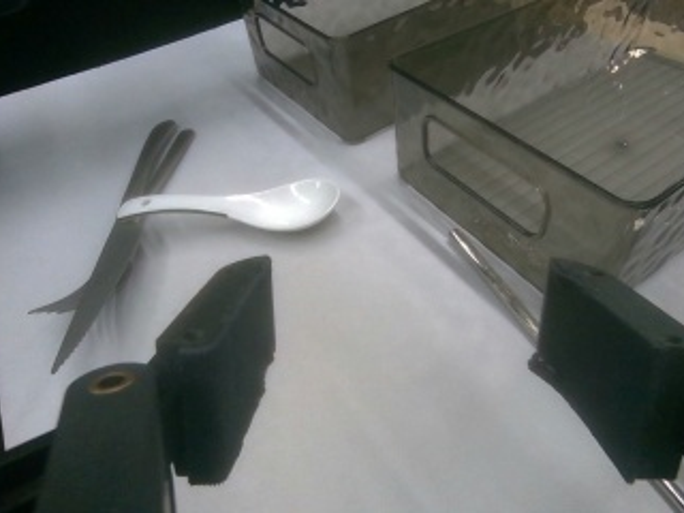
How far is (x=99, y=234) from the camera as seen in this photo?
301 mm

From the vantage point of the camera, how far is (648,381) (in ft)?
0.219

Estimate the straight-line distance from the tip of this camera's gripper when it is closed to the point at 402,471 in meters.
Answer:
0.106

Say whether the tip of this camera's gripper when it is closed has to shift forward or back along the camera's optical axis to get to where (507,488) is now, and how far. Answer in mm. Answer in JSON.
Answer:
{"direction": "forward", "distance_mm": 61}

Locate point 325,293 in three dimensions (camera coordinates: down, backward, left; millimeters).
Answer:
(20, -246, 8)

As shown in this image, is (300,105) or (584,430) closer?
(584,430)

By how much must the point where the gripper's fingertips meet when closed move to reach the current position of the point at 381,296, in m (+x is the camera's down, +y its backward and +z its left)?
(0.014, -0.128, -0.006)

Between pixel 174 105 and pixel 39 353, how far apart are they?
234 mm

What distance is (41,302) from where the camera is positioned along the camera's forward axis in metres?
0.268

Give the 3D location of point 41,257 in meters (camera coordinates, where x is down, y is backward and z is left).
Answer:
(0.001, -0.293, 0.184)

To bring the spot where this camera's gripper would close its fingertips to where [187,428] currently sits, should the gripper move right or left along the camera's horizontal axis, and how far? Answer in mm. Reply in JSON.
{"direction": "left", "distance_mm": 37}

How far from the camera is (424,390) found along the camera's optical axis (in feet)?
0.667

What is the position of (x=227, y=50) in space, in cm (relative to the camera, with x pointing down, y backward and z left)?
(-20.0, -45.5, 11.0)

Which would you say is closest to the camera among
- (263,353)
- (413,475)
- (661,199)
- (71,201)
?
(263,353)

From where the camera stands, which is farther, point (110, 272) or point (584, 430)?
point (110, 272)

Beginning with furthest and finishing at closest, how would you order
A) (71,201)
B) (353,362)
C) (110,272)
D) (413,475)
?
1. (71,201)
2. (110,272)
3. (353,362)
4. (413,475)

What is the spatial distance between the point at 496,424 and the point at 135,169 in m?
0.291

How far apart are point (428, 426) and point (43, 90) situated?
45.6 cm

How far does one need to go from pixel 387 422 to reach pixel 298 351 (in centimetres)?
5.5

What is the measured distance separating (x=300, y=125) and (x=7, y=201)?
0.212m

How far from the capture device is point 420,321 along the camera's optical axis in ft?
0.746

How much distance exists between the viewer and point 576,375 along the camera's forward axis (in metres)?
0.084

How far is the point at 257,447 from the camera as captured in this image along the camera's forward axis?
19.7cm

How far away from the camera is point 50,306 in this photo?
0.253 m

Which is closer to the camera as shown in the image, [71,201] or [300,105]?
[71,201]

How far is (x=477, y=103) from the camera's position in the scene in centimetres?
30.4

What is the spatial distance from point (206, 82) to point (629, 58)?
0.354 m
